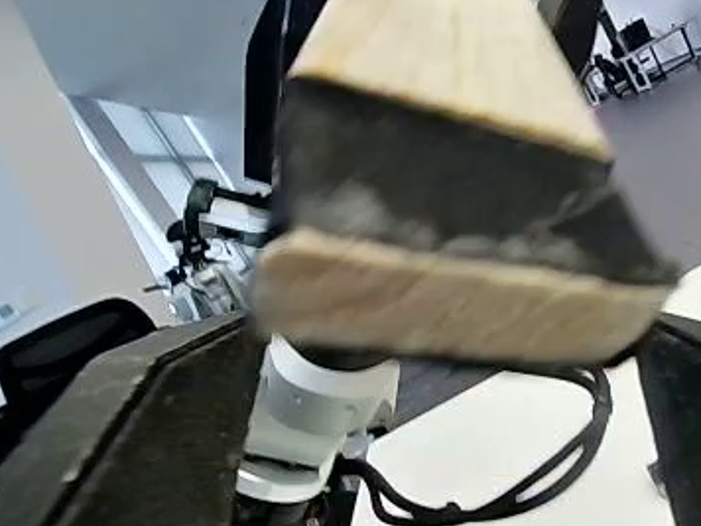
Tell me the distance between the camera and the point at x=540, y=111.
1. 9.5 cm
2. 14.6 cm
1.
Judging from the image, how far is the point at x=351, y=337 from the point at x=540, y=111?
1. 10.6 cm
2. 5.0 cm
2.
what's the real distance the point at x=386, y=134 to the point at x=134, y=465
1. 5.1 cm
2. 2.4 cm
1.
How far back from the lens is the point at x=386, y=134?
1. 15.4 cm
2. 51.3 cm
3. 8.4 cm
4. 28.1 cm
3.
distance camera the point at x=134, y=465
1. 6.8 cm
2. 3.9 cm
1.
